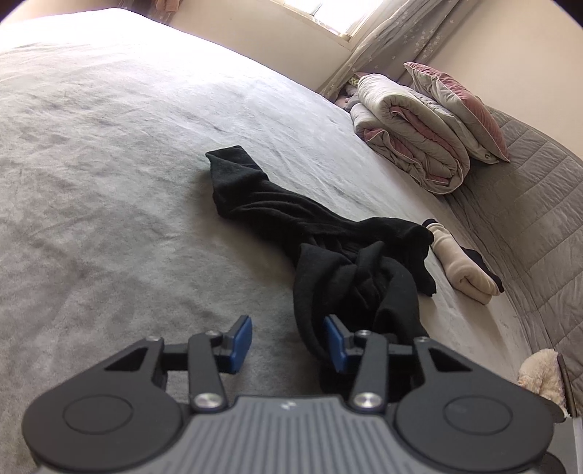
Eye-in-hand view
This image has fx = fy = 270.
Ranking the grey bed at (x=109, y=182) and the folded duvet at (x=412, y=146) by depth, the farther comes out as the folded duvet.
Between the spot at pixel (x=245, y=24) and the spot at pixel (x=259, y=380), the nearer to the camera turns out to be the spot at pixel (x=259, y=380).
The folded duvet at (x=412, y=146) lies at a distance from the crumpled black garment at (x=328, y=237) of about 35 inches.
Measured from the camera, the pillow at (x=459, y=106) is 30 inches away.
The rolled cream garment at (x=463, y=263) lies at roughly 17 inches from the camera.
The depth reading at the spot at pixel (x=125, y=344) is 5 inches.
